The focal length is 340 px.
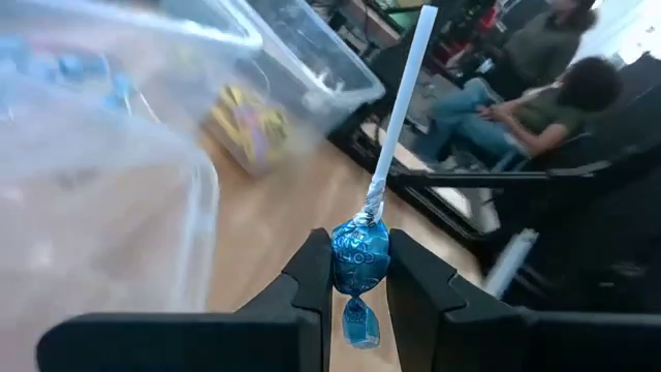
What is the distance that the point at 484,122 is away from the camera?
2.21 metres

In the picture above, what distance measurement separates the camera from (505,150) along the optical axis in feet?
7.11

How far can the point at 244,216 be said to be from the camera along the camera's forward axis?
1.222 ft

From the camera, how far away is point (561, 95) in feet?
6.79

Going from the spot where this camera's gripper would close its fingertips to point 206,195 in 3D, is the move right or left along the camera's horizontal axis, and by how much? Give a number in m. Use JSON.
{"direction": "left", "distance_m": 0.078}

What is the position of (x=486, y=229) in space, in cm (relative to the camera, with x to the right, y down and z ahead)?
(29.9, 7.9, 64.6)

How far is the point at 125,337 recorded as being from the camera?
3.4 cm

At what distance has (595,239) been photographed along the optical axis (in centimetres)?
64.3

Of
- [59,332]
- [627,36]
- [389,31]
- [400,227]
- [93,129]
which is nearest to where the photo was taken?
[59,332]

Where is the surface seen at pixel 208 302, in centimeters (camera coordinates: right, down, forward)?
(-10.9, 9.9, 29.3)

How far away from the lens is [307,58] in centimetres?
53.4

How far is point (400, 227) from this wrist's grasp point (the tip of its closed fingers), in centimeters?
45.4

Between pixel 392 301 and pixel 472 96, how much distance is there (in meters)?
2.37

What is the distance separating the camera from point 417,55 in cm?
9.1

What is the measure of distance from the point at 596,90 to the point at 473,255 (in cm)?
188.7

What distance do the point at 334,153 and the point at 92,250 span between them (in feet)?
1.22

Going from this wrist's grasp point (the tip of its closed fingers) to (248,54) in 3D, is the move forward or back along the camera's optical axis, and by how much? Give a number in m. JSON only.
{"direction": "forward", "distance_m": 0.176}

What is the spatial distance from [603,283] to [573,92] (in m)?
1.81

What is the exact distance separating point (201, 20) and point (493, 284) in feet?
1.91

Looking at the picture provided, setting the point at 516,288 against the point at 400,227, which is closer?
the point at 400,227

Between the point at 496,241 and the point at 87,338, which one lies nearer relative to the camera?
the point at 87,338

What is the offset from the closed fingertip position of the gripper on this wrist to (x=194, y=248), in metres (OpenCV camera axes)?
(-0.079, 0.011, 0.056)

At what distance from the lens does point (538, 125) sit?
212.4 cm

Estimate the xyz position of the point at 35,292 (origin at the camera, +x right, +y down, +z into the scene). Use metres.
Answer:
(-0.203, 0.071, 0.226)

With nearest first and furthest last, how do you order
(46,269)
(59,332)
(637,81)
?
(59,332) → (46,269) → (637,81)

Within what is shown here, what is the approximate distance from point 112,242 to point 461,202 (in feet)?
2.15
